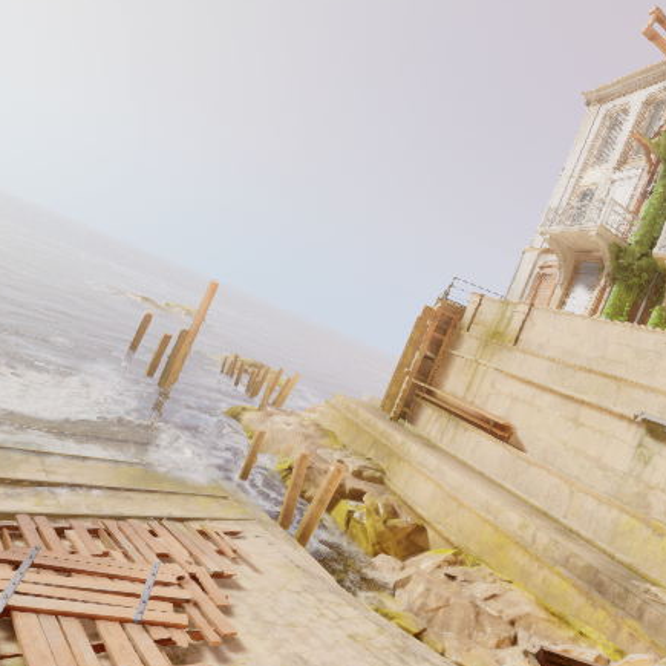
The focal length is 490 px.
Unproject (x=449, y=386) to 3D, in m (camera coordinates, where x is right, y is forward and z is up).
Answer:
(4.32, 17.57, -2.00)

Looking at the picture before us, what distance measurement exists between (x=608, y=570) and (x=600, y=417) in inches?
163

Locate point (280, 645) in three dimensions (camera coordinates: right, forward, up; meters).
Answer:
(-0.71, 6.88, -4.42)

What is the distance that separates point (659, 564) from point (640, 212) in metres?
13.8

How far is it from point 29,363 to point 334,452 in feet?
44.9

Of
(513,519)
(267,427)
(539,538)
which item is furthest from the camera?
(267,427)

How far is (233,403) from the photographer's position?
28560 millimetres

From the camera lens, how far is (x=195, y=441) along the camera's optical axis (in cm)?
1972

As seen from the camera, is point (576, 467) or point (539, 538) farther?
point (576, 467)

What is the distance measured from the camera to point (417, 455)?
48.9 feet

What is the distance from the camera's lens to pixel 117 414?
18.7 m

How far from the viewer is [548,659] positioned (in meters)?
6.15

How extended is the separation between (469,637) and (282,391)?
18.4 m

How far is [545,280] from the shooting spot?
73.2ft

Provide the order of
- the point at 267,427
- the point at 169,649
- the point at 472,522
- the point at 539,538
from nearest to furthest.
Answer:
the point at 169,649 → the point at 539,538 → the point at 472,522 → the point at 267,427

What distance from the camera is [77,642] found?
18.3 feet

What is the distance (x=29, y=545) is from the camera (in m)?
7.67

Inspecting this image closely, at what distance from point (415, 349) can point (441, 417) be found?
403cm

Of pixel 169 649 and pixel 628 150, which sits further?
pixel 628 150

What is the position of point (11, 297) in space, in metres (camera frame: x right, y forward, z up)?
(-20.24, 33.38, 2.15)

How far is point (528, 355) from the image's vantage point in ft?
49.3

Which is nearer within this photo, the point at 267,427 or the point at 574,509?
the point at 574,509

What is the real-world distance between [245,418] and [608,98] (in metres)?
22.5
